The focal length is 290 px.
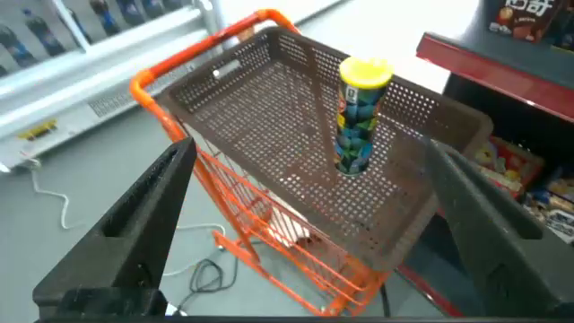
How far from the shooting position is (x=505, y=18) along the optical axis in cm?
56.7

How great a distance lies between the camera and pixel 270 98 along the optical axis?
69.5 cm

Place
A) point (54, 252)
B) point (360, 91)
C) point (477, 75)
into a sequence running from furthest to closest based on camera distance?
point (54, 252) → point (477, 75) → point (360, 91)

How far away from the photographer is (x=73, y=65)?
1413 millimetres

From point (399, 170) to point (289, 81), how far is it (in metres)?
0.338

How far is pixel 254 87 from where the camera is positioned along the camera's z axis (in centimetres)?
71.8

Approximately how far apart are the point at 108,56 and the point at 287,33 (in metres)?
1.202

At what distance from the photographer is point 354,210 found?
534 millimetres

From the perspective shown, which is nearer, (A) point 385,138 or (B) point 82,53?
(A) point 385,138

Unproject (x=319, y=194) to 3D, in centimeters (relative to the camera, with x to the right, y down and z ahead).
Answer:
(5.8, 5.4, 55.8)

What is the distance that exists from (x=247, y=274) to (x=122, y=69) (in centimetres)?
119.8

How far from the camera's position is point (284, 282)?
1.097 metres

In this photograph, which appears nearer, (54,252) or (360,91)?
(360,91)

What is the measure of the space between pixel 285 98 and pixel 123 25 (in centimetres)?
129.9

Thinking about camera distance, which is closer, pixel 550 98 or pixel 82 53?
pixel 550 98

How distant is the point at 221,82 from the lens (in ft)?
2.304

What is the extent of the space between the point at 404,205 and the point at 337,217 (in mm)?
122

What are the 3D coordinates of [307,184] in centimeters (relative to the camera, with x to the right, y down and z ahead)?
(3.5, 3.6, 57.2)

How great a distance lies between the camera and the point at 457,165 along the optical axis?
0.357 ft

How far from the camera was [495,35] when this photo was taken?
578 mm

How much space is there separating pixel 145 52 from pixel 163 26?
164 millimetres

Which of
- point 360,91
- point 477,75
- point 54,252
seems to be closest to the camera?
point 360,91

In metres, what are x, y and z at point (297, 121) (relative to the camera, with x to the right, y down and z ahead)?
(0.018, -0.098, 0.654)
